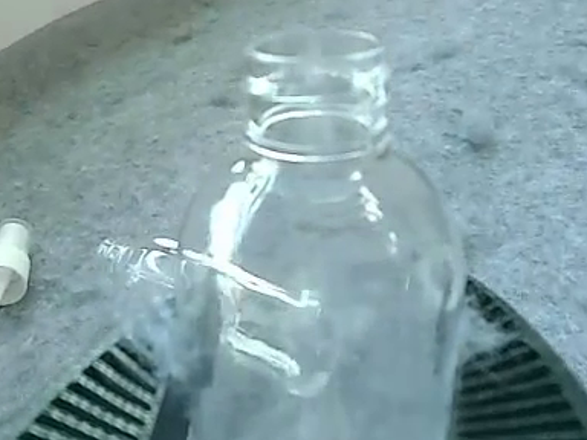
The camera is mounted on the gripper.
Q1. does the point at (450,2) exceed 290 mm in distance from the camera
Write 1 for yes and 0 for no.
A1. 1

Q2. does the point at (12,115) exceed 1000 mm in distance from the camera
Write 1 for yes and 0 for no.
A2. 0

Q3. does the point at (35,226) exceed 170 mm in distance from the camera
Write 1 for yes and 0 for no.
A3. 1

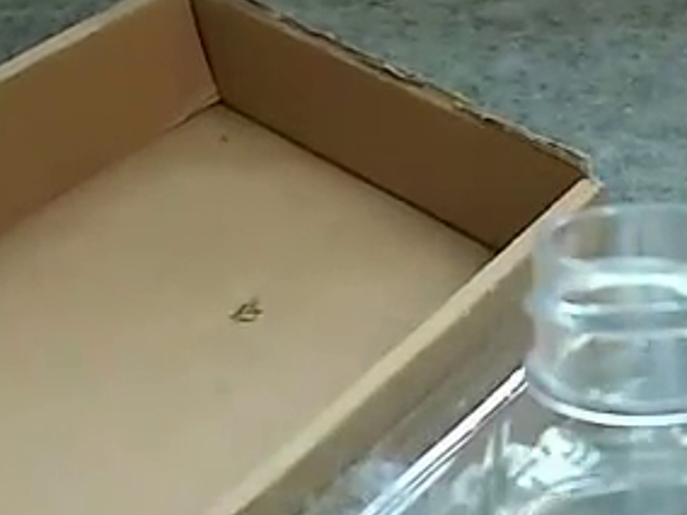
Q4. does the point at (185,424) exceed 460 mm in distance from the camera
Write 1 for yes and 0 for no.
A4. 0

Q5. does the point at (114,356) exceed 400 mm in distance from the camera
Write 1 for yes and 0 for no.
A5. 0

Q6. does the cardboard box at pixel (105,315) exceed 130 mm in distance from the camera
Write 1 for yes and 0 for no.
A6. 1

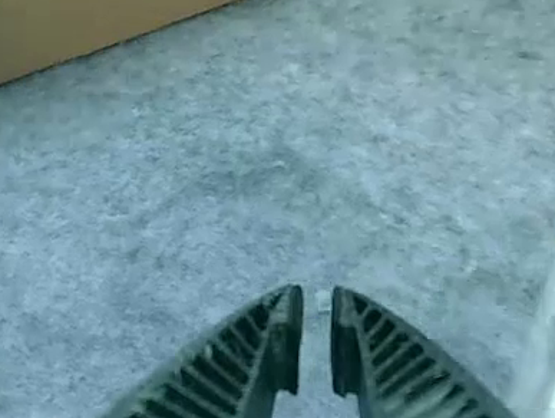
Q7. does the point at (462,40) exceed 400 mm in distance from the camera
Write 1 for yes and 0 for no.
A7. 0

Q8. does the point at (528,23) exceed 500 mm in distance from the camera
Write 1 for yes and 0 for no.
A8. 0

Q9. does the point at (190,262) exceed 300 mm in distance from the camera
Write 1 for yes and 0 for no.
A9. 0

